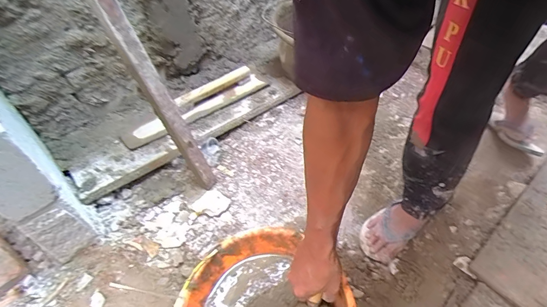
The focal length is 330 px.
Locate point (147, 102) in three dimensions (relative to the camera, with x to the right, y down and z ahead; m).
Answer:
(-0.468, -0.187, 1.216)

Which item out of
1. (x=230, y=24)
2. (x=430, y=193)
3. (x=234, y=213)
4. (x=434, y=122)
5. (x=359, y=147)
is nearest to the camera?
(x=359, y=147)

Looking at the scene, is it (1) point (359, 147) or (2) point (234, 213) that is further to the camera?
(2) point (234, 213)

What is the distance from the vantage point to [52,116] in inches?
39.14

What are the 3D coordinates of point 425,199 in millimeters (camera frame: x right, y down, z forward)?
(350, 105, 757)

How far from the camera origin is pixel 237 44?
1.245m

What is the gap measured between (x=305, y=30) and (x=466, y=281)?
71.5 centimetres

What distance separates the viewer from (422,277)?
76.1 centimetres

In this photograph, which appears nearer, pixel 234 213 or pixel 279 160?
pixel 234 213

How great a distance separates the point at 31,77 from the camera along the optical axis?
90.6 cm

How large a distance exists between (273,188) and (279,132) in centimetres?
22.7

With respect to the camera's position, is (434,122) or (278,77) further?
(278,77)

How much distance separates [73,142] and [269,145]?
616 mm

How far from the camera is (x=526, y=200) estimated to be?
81.9 cm

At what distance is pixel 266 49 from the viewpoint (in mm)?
1290

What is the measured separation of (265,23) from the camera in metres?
1.263

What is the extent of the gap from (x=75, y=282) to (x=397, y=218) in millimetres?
784

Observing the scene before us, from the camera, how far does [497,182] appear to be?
0.936 meters

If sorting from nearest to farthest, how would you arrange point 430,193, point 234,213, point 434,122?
point 434,122 → point 430,193 → point 234,213

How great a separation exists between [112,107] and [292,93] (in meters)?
0.619

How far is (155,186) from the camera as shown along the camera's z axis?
943 millimetres

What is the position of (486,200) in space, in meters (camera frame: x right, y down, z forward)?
(0.588, 0.129, 0.908)

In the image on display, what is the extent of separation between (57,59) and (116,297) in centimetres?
65.6
